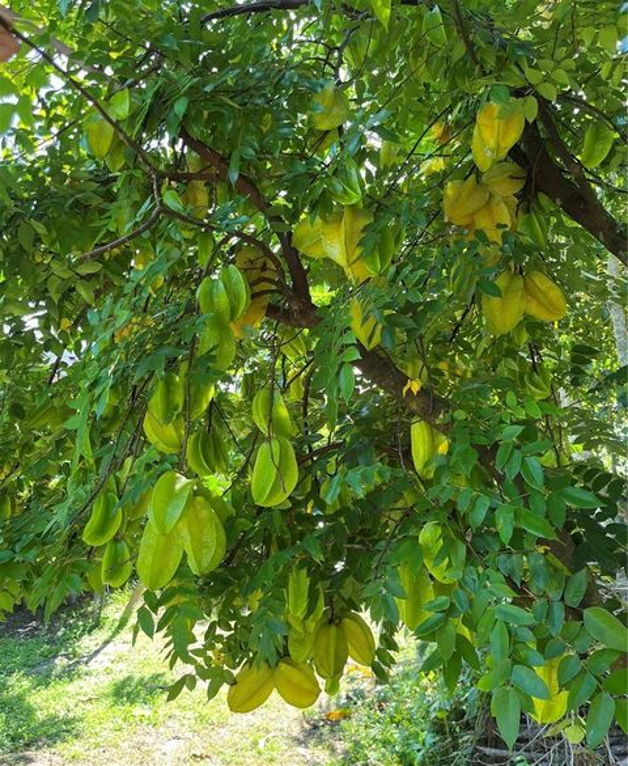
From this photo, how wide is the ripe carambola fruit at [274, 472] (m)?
0.06
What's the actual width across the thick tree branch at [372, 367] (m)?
0.05
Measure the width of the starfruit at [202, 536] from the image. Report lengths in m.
0.06
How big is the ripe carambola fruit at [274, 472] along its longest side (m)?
0.10
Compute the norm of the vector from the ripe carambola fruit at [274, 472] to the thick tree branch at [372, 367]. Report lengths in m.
0.31
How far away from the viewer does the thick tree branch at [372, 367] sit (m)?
1.83
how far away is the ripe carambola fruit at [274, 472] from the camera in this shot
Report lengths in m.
1.61
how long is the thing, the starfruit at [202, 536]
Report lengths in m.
0.10
